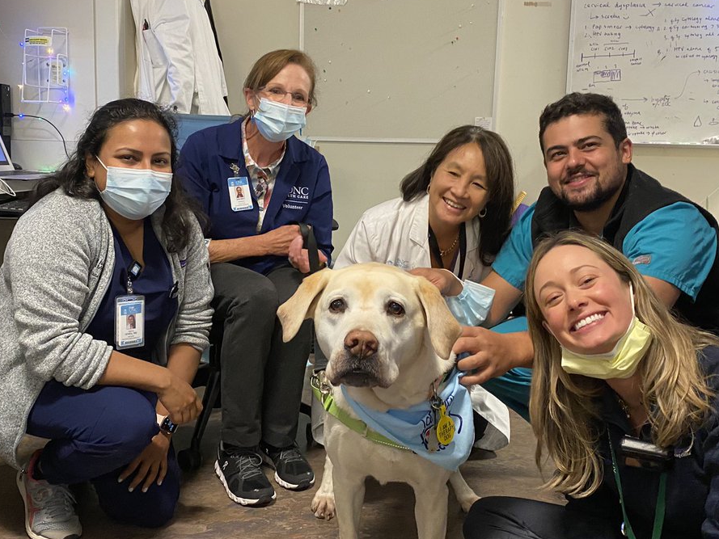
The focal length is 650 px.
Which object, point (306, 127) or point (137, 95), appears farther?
point (306, 127)

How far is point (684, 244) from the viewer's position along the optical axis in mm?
1730

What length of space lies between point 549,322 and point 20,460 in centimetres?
173

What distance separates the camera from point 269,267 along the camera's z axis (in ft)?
7.88

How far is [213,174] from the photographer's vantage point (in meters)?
2.36

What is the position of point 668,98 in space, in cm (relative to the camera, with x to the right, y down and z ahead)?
(180, -100, 381)

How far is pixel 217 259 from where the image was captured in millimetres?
2325

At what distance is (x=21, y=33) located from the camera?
310 centimetres

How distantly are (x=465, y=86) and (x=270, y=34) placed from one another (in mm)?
1240

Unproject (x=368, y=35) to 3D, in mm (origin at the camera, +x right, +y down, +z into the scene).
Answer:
(53, -1415, 3898)

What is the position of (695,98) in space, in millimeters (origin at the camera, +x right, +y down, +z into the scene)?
(1943, -990, 3793)

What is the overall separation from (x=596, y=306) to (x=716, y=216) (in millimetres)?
3290

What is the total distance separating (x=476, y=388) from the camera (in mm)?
2101

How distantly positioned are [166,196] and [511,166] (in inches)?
43.8

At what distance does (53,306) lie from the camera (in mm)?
1629

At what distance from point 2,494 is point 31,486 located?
31 cm

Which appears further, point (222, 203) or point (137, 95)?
point (137, 95)

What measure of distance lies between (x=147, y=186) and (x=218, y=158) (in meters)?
0.65

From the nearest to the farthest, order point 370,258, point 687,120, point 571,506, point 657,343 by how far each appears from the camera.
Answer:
1. point 657,343
2. point 571,506
3. point 370,258
4. point 687,120

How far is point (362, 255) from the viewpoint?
223cm

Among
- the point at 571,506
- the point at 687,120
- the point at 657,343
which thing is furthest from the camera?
the point at 687,120

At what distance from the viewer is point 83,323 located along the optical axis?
1.74 meters

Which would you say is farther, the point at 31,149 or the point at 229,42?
the point at 229,42
